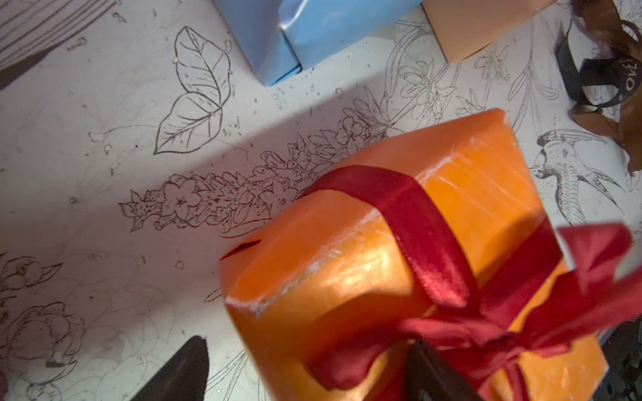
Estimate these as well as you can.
By my estimate, the spot at (366, 84) is 0.186 m from the camera.
By my estimate, the spot at (11, 316) is 0.112 m from the camera.
By my estimate, the spot at (396, 195) is 0.094 m from the camera.
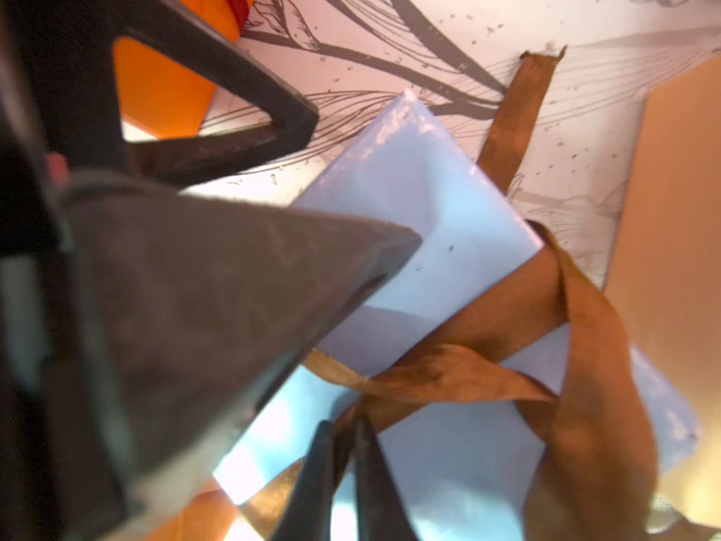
By my estimate, the spot at (675, 115) is 0.145 m from the camera.
By my estimate, the spot at (374, 425) is 0.094 m from the camera.
By my estimate, the spot at (280, 412) is 0.097 m from the camera.
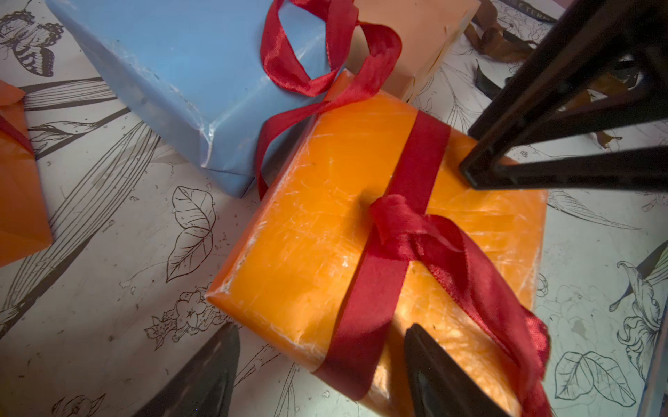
By my estimate, the spot at (488, 316) is 0.090 m from the camera.
By my estimate, the spot at (430, 319) is 0.095 m from the camera.
By my estimate, the spot at (127, 234) is 0.165 m from the camera.
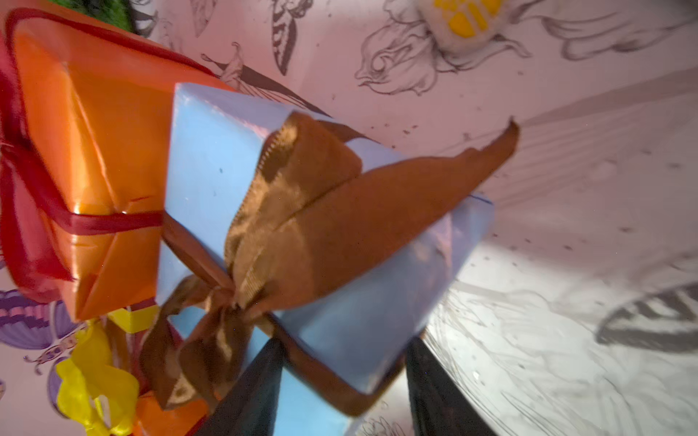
By my estimate, the spot at (71, 166) is 0.117 m from the camera.
By my estimate, the spot at (576, 346) is 0.109 m from the camera.
By my estimate, the spot at (408, 344) is 0.081 m from the camera.
